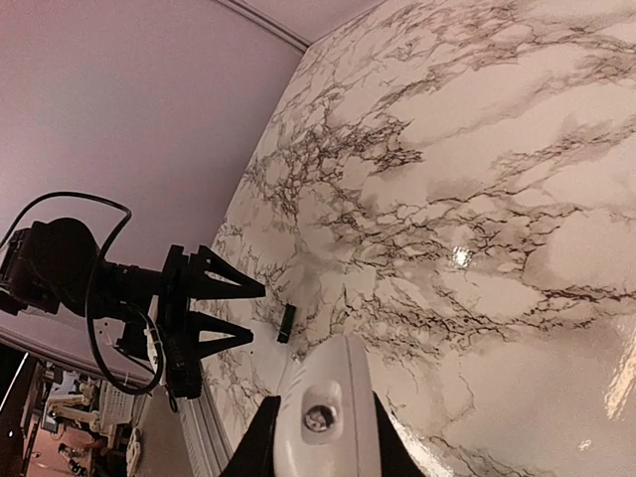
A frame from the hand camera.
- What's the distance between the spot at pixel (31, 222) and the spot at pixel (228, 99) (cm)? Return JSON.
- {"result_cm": 56.6}
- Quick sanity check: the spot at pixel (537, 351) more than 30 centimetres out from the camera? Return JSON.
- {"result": false}
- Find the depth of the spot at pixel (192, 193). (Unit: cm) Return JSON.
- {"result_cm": 78.6}
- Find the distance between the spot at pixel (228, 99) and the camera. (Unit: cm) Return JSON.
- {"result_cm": 78.6}
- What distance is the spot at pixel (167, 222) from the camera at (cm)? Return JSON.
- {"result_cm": 77.2}
